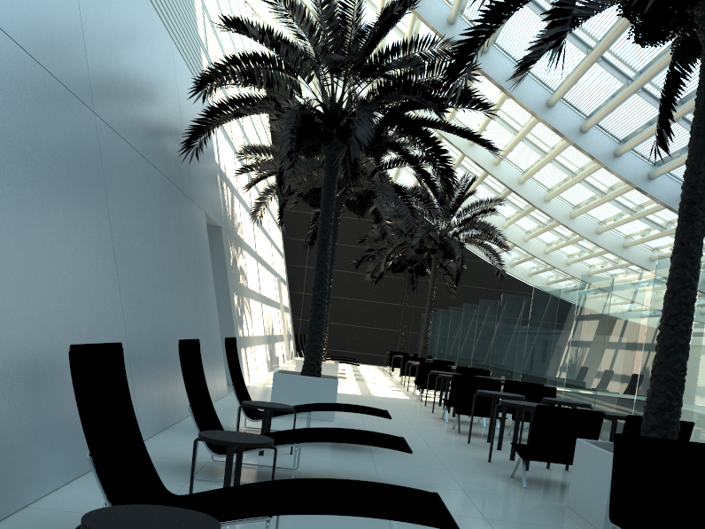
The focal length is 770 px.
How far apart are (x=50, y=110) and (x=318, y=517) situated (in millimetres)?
3991

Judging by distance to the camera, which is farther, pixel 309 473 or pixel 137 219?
pixel 137 219

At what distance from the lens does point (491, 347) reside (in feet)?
66.4

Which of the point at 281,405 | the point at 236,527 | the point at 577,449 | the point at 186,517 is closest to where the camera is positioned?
the point at 186,517

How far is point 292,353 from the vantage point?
3408cm

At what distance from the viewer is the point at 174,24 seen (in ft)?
45.6

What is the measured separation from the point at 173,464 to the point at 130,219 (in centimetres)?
314

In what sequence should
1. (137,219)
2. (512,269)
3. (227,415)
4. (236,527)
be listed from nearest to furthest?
(236,527)
(137,219)
(227,415)
(512,269)

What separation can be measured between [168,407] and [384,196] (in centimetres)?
845

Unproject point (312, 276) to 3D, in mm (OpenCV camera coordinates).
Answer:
(-1897, 614, 37040)

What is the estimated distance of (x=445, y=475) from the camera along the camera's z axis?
25.9 feet

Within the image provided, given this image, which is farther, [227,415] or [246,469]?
[227,415]

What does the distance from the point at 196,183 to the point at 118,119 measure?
15.7 ft

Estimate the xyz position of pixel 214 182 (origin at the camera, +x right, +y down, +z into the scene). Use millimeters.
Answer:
(-2750, -1570, 16145)

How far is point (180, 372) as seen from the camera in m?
10.2

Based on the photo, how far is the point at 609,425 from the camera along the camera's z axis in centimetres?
1089

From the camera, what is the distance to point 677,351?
655cm

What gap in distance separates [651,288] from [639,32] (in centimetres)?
406

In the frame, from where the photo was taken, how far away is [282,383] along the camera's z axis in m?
11.7

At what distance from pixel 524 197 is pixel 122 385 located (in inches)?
841

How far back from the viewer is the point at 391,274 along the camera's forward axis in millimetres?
37140

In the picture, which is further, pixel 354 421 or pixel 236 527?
pixel 354 421

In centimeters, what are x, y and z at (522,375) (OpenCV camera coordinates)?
(323, 207, 1452)
